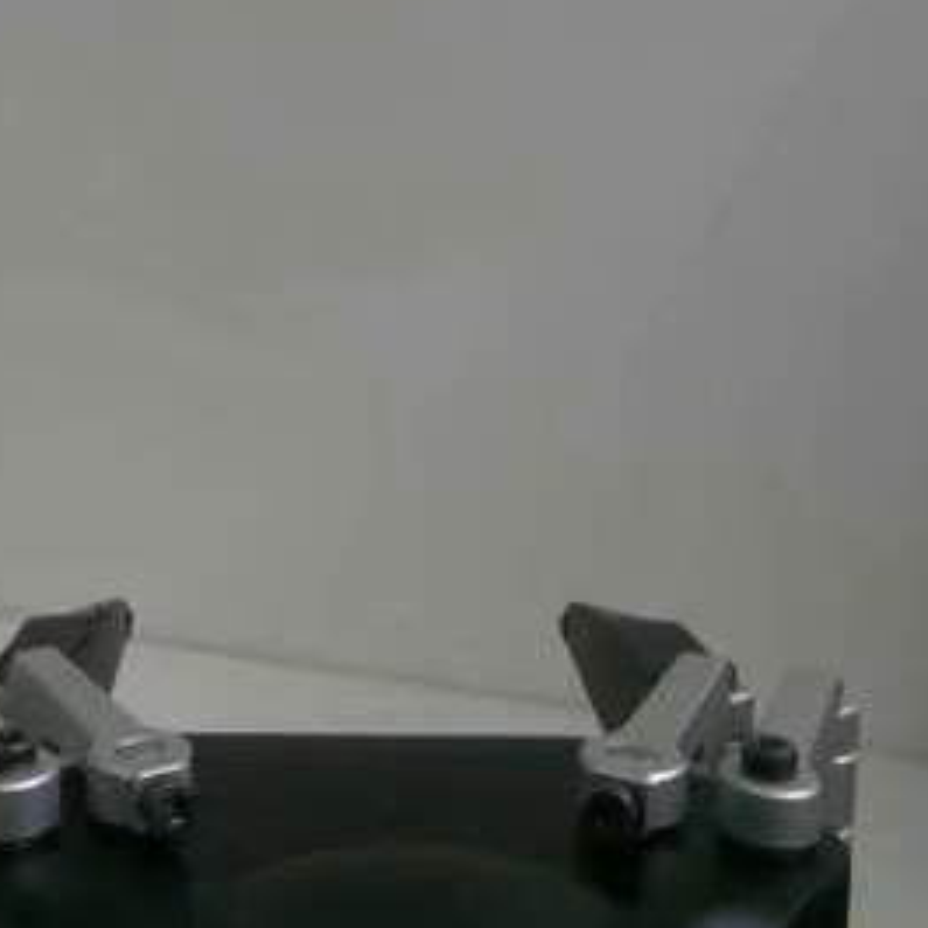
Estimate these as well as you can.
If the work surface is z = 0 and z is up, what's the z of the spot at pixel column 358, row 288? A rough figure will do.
202 mm.
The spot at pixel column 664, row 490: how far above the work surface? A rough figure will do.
119 mm.
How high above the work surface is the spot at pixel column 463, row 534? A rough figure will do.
84 mm.
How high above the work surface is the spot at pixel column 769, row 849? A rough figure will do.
219 mm.
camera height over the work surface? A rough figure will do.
294 mm.
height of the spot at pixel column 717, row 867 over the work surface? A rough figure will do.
219 mm.
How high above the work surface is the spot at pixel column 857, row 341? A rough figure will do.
202 mm.
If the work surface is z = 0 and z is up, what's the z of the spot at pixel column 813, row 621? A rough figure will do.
62 mm.
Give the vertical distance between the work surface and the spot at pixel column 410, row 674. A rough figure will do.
0 mm.
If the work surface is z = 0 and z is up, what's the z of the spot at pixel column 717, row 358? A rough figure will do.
187 mm.
